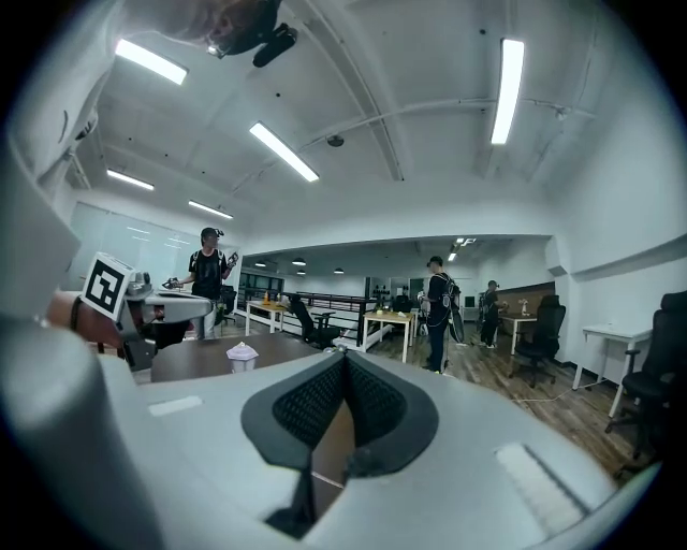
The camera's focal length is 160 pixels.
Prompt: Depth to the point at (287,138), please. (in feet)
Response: 7.1 ft

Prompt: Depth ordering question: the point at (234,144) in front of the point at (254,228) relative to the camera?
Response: Yep

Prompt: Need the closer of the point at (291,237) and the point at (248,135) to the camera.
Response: The point at (248,135)

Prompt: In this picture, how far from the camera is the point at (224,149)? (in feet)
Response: 7.4 ft

